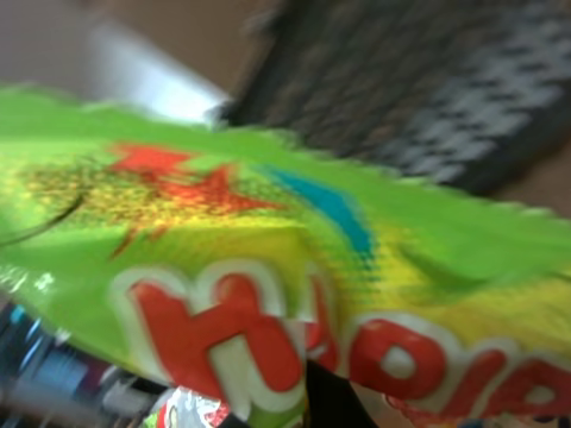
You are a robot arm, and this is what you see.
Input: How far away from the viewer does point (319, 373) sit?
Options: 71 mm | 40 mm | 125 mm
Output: 71 mm
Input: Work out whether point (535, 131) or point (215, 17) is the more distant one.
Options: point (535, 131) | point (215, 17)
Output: point (215, 17)
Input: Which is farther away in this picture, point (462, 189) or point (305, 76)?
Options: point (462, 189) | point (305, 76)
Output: point (462, 189)
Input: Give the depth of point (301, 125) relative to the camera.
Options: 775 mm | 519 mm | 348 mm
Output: 348 mm
